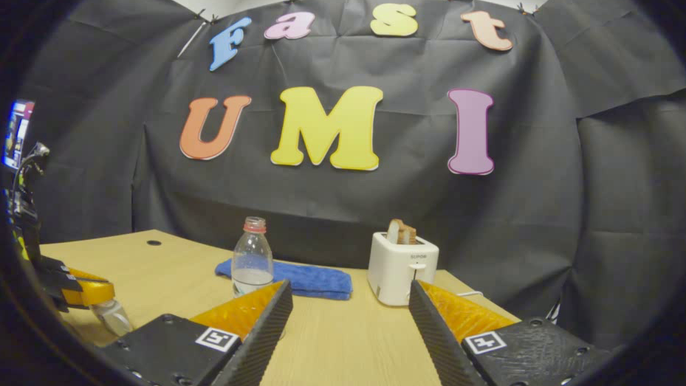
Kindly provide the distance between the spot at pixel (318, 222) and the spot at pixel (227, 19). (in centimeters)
147.6 centimeters.

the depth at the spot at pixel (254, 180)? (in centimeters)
77.9 centimeters.

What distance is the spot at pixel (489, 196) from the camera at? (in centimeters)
62.7 centimeters.

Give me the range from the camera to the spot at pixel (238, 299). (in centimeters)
11.3 centimeters.

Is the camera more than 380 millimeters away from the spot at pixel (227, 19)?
Yes.

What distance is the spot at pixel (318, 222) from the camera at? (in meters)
0.734 meters.

